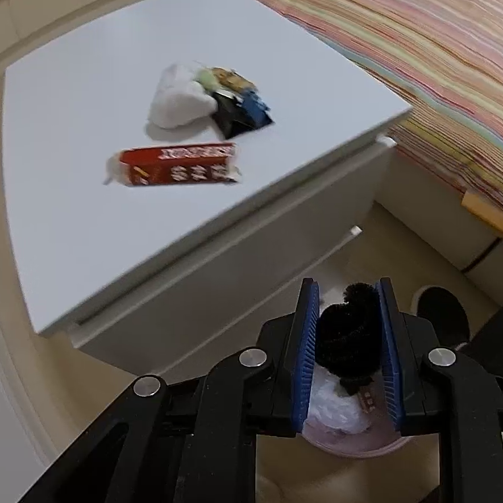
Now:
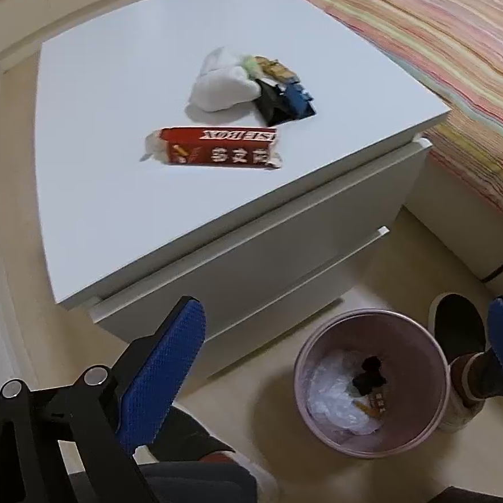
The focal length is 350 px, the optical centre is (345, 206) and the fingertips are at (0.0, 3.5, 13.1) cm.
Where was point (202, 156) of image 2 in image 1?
[162, 175]
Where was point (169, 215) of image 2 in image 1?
[135, 237]
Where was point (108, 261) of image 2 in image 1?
[85, 286]
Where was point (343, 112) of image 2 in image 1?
[303, 118]
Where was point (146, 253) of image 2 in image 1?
[117, 278]
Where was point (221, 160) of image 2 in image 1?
[181, 178]
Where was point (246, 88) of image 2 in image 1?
[202, 103]
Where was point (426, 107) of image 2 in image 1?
[386, 106]
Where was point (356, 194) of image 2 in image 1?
[322, 199]
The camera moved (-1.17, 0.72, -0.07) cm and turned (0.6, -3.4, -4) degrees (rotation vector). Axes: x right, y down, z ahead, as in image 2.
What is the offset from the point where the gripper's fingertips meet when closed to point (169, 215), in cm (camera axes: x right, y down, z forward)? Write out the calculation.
In image 1: (135, 237)
Lens distortion: too large to triangulate
Estimated depth ≈ 19.9 cm
Right of the camera ≈ -11.0 cm
Down from the camera ≈ 0.5 cm
From the fingertips = (right, down, depth) − fingertips = (-11.0, 0.5, 19.9) − (0.0, 3.5, 13.1) = (-11.0, -3.0, 6.8) cm
Is that point where the fingertips would close? no
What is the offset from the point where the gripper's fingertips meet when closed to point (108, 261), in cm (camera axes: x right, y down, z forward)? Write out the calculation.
In image 1: (85, 286)
Lens distortion: too large to triangulate
Estimated depth ≈ 17.5 cm
Right of the camera ≈ -14.4 cm
Down from the camera ≈ 3.3 cm
From the fingertips = (right, down, depth) − fingertips = (-14.4, 3.3, 17.5) − (0.0, 3.5, 13.1) = (-14.4, -0.2, 4.4) cm
Is that point where the fingertips would close? no
